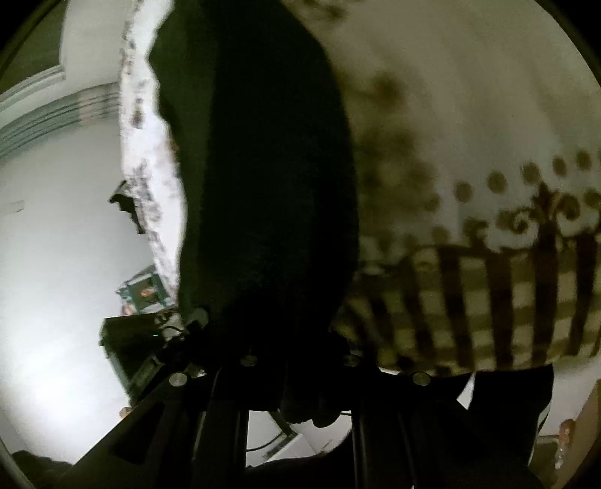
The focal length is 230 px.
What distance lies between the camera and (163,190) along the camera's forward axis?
44.6cm

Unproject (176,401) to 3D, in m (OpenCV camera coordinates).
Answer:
(-0.044, 0.052, 0.063)

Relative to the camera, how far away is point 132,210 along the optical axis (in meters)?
1.48

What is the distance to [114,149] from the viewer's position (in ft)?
5.21

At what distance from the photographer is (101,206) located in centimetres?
146.9

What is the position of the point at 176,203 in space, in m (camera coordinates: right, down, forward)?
(-0.243, -0.105, 0.409)

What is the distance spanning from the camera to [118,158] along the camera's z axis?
1.62 meters

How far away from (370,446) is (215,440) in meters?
0.05

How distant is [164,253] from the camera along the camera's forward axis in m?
0.62

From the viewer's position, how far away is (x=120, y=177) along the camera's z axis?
5.319 ft

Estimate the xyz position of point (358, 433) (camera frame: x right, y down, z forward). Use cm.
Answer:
(1.9, 5.6, 5.6)

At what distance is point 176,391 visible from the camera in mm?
68

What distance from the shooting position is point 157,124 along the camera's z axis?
37.4 centimetres
